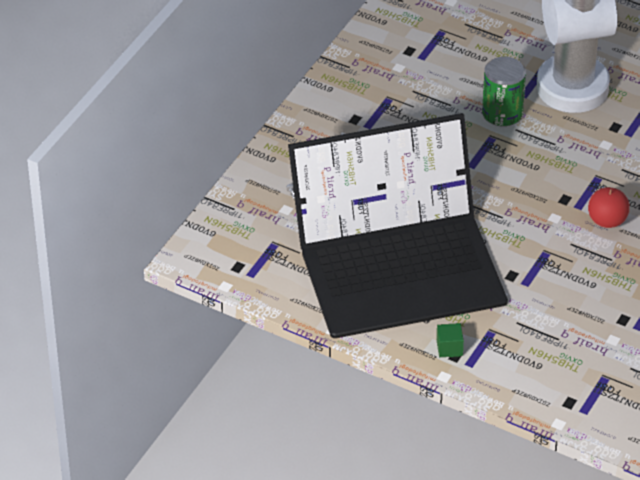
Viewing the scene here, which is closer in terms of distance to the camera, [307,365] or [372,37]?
[372,37]

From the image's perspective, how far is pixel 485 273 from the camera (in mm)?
4722

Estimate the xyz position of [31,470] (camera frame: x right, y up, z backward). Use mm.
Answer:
(-578, -462, -5557)

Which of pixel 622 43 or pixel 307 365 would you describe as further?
pixel 307 365

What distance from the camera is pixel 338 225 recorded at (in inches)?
187.49

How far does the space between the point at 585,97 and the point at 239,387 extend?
1.11 meters

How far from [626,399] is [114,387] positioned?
46.89 inches

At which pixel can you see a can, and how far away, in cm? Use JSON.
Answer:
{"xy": [503, 91], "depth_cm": 492.2}

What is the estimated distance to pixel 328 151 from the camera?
471.5 centimetres

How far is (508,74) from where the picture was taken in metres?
4.92

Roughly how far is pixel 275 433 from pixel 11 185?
0.93 m

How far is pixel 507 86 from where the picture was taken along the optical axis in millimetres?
4913

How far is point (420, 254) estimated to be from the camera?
4.75 m

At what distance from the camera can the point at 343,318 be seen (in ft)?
15.26

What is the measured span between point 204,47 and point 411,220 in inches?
23.58

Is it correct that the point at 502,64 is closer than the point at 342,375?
Yes

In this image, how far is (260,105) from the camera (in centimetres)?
547.3

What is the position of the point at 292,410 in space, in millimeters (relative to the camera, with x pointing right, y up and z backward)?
(-56, -348, -5665)
